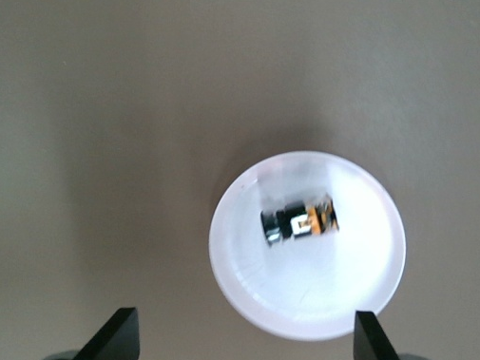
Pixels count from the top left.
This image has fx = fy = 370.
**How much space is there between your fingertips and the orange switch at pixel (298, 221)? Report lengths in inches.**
6.4 inches.

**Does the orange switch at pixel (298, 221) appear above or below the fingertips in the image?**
Above.

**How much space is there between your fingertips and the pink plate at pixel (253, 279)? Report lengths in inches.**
8.3 inches.

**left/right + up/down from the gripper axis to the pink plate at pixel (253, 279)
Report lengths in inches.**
Left 0.3 inches, down 2.3 inches.

